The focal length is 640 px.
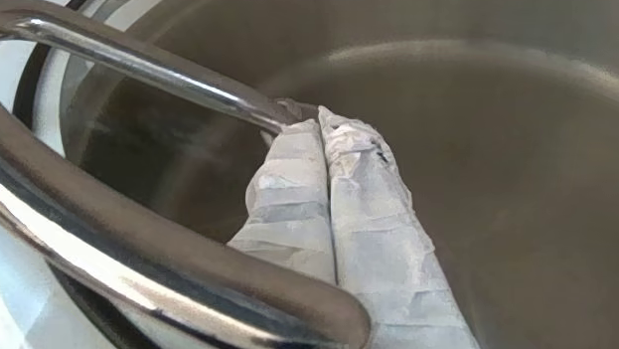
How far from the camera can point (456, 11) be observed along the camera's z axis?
1.036 feet

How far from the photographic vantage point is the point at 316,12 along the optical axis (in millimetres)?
305

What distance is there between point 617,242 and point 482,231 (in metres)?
0.05

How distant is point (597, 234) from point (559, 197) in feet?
0.07

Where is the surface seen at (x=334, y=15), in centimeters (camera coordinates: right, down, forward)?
(1.2, -7.7, 31.0)

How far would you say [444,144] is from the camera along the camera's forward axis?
30.9cm

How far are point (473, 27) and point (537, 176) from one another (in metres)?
0.08

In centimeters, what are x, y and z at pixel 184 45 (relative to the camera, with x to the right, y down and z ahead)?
(-5.3, -5.4, 26.5)

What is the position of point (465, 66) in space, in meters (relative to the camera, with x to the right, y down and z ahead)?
(0.078, -0.054, 0.322)

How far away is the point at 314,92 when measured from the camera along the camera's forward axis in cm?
31.8

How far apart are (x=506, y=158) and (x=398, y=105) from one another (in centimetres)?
5.7

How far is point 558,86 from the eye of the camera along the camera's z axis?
30.8cm

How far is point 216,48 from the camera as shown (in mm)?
279

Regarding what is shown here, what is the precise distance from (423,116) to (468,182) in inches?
1.61

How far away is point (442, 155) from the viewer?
30.6 cm

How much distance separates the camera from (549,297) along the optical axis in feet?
0.85

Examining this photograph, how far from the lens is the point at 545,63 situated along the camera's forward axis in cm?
31.3
